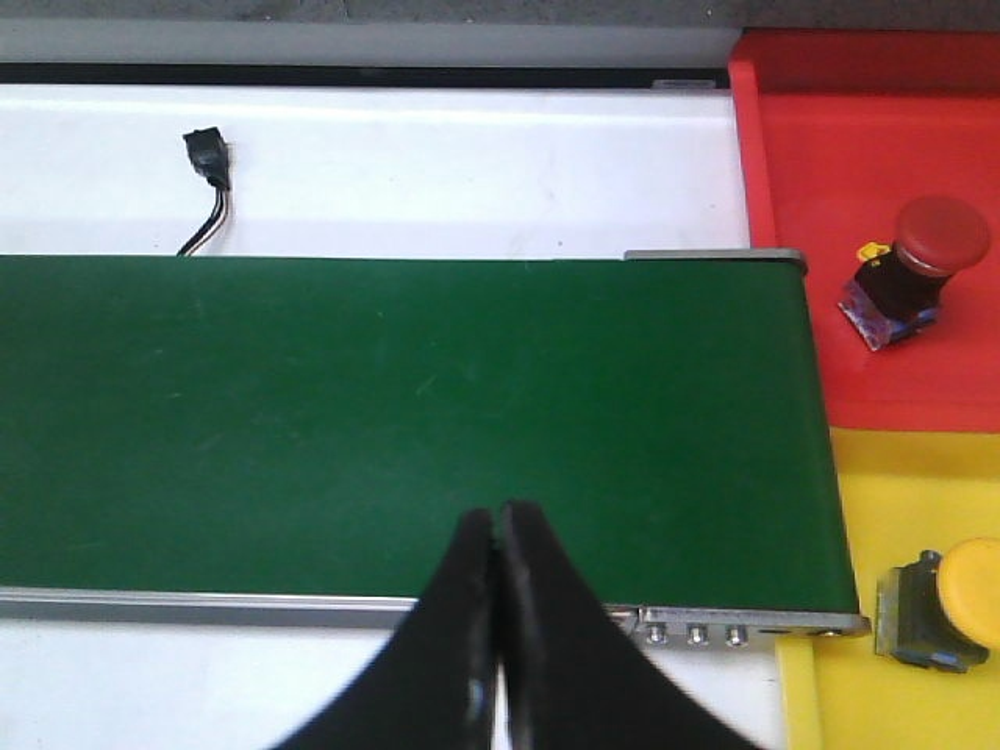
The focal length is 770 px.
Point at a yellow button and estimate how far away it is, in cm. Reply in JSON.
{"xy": [971, 569], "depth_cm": 26.8}
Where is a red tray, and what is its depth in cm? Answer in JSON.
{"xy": [860, 121], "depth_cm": 45.8}
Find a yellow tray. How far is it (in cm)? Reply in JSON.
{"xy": [922, 491], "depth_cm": 35.5}
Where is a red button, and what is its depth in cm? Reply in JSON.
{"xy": [942, 233], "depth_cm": 33.1}
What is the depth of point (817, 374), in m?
0.316
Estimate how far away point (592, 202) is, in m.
0.442
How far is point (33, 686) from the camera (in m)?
0.334
